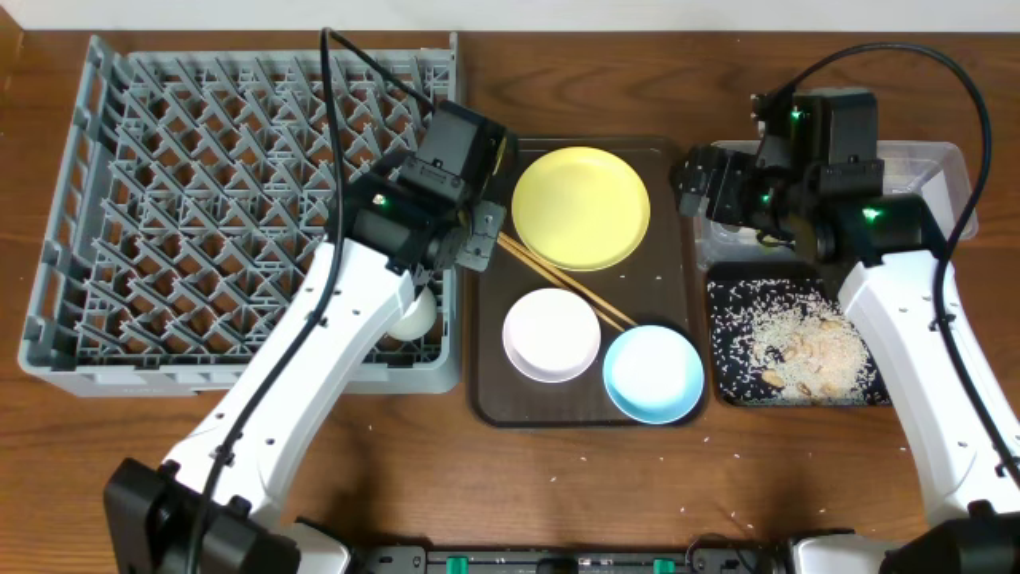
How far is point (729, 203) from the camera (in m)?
0.679
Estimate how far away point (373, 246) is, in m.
0.479
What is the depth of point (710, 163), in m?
0.685
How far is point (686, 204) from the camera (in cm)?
69.7
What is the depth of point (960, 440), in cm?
43.1
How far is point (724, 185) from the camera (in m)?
0.672
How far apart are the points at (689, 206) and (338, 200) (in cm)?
34.8
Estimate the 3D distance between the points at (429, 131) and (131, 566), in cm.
34.7
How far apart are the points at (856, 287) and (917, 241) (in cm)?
5.2
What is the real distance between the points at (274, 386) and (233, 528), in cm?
8.2
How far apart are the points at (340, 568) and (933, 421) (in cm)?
50.6
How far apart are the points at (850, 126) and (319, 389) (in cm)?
42.9
